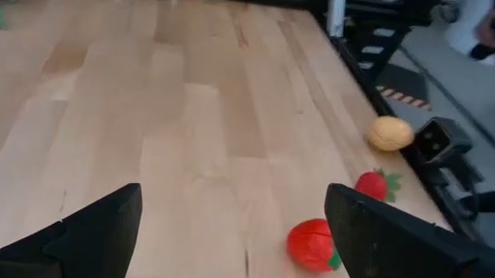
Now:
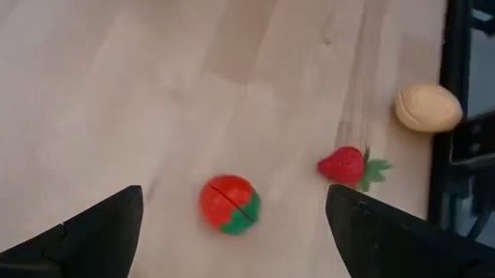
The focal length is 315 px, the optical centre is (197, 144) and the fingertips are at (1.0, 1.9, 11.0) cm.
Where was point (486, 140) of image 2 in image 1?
[440, 139]
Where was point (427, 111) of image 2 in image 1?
[393, 134]
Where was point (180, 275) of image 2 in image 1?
out of view
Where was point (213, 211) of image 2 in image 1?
[315, 251]
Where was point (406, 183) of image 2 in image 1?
[413, 186]
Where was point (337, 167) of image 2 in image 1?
[370, 187]
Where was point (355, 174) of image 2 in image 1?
[383, 189]
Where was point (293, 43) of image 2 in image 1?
[280, 118]
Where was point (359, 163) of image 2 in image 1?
[382, 180]
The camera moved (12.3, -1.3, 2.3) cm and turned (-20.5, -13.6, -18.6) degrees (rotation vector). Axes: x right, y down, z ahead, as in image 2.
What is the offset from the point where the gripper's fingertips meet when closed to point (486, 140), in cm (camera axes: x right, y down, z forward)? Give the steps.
In image 1: (440, 139)
Lens distortion: small
Without the rotation = (440, 139) rotated by (20.5, 13.6, 18.6) degrees = (603, 125)
Disparity in x = 603 − 486 = 117 px
Pixels from centre = 603 − 197 = 406 px
Depth = (focal length × move right − pixels from centre × move ahead) / disparity = (315 × 12.3 − 406 × 2.3) / 117 = (3874.5 − 933.8) / 117 = 2940.7 / 117 = 25.1 cm
Right of the camera ≈ 23.4 cm
Down from the camera ≈ -0.3 cm
Offset = (right, down, depth) − fingertips = (23.4, -0.3, 25.1) − (1.0, 1.9, 11.0) = (22.4, -2.2, 14.1) cm
Between the fingers? no
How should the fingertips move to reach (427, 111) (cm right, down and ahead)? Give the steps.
In image 1: (393, 134)
Lens distortion: small
Without the rotation = (393, 134) rotated by (20.5, 13.6, 18.6) degrees = (541, 99)
Disparity in x = 541 − 427 = 114 px
Pixels from centre = 541 − 197 = 344 px
Depth = (focal length × move right − pixels from centre × move ahead) / disparity = (315 × 12.3 − 344 × 2.3) / 114 = (3874.5 − 791.2) / 114 = 3083.3 / 114 = 27.0 cm
Right of the camera ≈ 20.0 cm
Down from the camera ≈ -2.8 cm
Offset = (right, down, depth) − fingertips = (20.0, -2.8, 27.0) − (1.0, 1.9, 11.0) = (19.0, -4.7, 16.0) cm
Between the fingers? no
